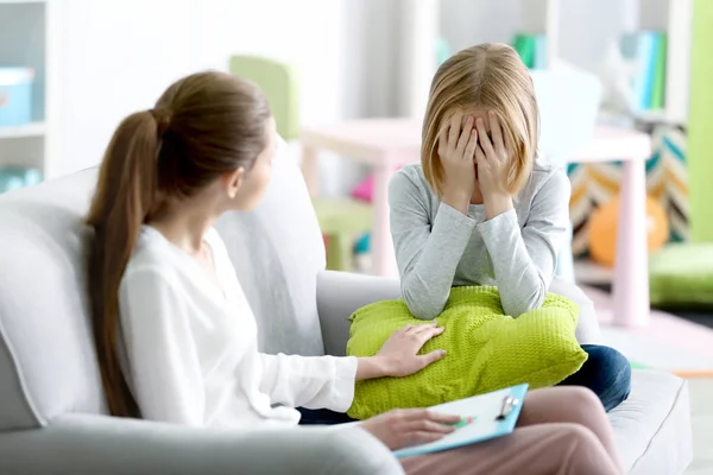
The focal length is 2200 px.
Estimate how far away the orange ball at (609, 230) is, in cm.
739.7
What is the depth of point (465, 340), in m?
3.44
